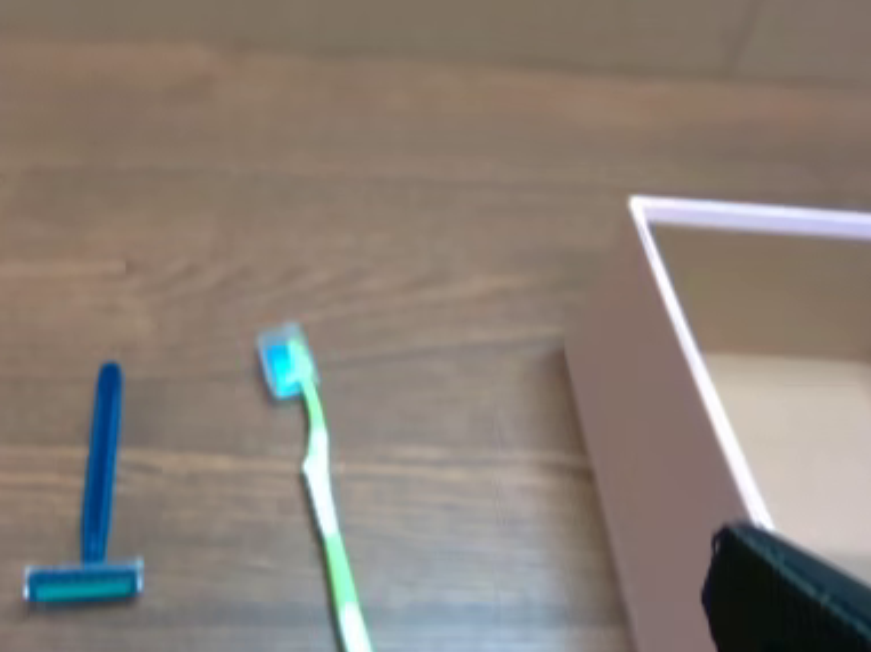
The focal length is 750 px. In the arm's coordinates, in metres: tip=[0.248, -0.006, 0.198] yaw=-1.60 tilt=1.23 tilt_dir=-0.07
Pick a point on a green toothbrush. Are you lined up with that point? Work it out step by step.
Green toothbrush: at (291, 376)
Going straight down, the gripper lands: below the picture
Gap right in the picture ≈ -0.006 m
Gap up in the picture ≈ 0.177 m
Picture right, in the arm's axes = (cos(yaw), sin(yaw)) = (cos(-1.60), sin(-1.60)) = (-0.029, -1.000)
Picture up, in the arm's axes = (-sin(yaw), cos(yaw)) = (1.000, -0.029)
Move = gap right × picture right + gap up × picture up = -0.006 × (-0.029, -1.000) + 0.177 × (1.000, -0.029) = (0.177, 0.001) m
Target = tip + move = (0.248, -0.006) + (0.177, 0.001) = (0.425, -0.005) m
Length of the move = √(0.177² + 0.001²) = 0.177 m
Lined up (within 0.02 m)? 0.177 ≥ 0.02, so no
